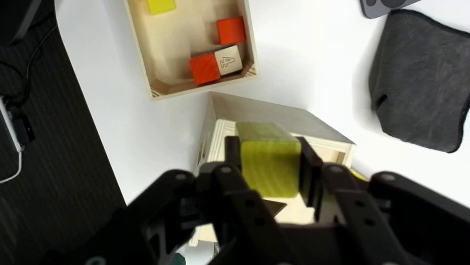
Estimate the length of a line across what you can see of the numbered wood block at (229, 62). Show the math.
Real span ≈ 3.1 cm
Opposite edges: (225, 48), (232, 72)
Apparent span = sqrt((232 - 225)^2 + (72 - 48)^2) = 25 px
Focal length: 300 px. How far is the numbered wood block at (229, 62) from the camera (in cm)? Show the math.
Depth = focal length * real span / apparent span = 300 * 3.1 / 25 = 37.2 cm
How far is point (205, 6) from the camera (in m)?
0.380
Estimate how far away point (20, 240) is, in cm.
137.3
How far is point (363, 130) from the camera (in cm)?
43.7
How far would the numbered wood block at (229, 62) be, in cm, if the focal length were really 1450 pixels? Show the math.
Depth = focal length * real span / apparent span = 1450 * 3.1 / 25 = 179.8 cm
